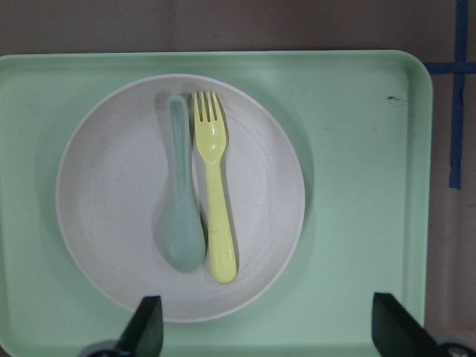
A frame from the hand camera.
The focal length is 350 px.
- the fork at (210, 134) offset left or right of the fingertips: Left: 37 millimeters.
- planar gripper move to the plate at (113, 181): Left: 120 millimeters, up: 42 millimeters.
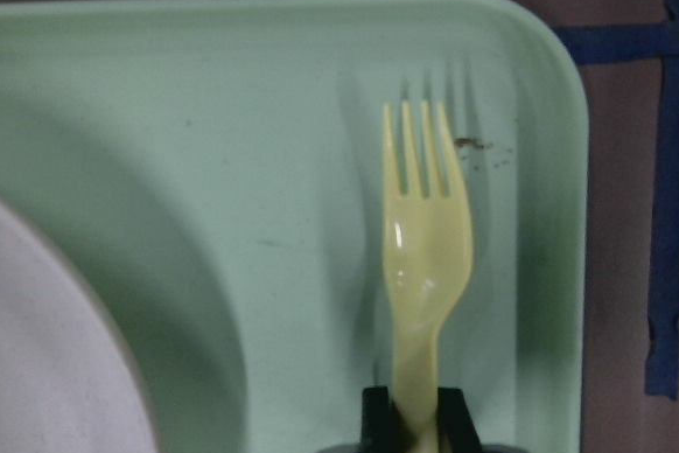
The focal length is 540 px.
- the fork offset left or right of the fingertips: Right: 3 millimeters.
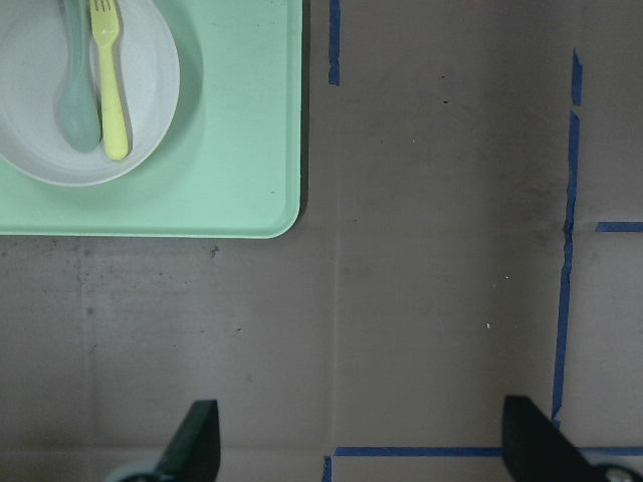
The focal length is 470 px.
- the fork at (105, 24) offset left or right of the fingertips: Left: 214 millimeters.
